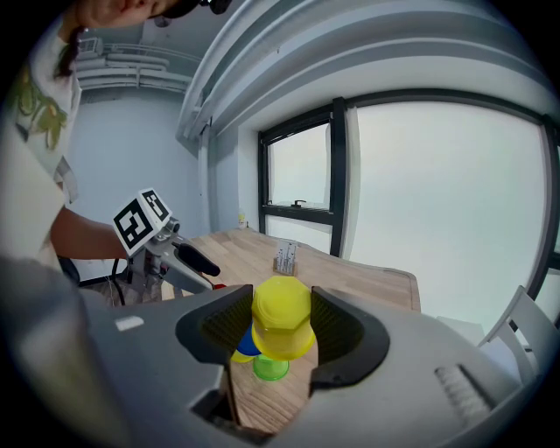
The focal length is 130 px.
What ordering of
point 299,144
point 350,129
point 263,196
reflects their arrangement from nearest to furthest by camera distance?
point 350,129, point 299,144, point 263,196

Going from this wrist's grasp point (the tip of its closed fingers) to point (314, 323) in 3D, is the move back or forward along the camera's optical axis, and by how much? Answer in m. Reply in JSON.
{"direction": "back", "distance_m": 0.025}

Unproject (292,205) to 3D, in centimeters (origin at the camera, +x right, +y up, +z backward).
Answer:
(9.9, 15.6, -127.8)

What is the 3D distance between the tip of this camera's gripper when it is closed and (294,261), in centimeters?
42.5

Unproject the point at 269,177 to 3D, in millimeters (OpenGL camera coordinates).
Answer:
(-143, 497, -1443)

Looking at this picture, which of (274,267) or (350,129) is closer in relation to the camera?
(274,267)

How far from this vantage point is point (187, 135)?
150.6cm

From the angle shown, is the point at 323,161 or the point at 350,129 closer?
the point at 350,129

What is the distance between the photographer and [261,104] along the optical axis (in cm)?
89.8

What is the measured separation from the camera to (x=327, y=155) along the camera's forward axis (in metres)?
0.950

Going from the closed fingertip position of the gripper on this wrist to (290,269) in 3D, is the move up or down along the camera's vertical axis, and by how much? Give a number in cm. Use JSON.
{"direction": "down", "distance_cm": 14.3}

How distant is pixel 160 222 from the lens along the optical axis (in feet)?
0.533

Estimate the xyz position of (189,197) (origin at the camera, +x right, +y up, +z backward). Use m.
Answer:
(-1.414, 0.361, -1.741)

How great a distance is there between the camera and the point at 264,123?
1149mm

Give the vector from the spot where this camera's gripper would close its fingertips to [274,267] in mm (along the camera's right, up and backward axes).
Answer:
(-29, -149, -449)

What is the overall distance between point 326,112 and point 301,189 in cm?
68.1

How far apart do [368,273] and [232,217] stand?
140.9 centimetres

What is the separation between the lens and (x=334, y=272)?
0.527 m

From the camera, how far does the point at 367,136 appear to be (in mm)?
718

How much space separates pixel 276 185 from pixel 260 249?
2.813 feet

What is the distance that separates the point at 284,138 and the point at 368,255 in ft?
4.180

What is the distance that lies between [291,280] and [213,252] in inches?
30.12

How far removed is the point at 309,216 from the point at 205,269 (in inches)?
37.89

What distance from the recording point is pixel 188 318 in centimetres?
4.2

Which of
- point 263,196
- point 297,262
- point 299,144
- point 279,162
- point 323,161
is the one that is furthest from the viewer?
point 263,196

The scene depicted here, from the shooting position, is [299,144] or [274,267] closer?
[274,267]

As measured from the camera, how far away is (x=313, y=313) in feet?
0.280
